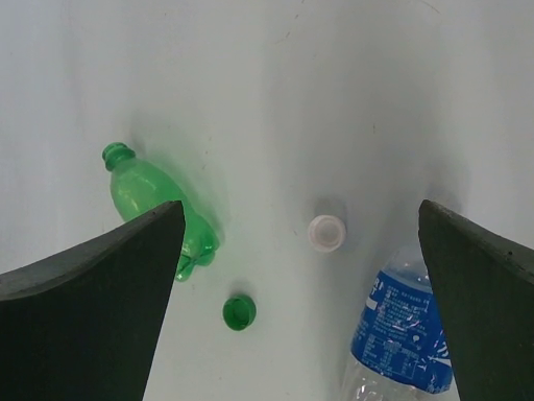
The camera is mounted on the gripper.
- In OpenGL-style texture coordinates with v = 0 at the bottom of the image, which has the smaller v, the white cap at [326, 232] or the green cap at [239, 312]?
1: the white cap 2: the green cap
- 2
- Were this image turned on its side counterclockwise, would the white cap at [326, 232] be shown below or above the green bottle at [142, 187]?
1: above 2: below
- 1
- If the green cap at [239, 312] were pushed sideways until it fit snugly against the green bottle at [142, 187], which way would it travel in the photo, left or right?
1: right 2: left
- 2
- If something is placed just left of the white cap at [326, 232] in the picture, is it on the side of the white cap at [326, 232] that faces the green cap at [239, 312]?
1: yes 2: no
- 1
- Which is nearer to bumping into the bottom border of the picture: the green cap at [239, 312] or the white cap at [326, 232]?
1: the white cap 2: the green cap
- 2
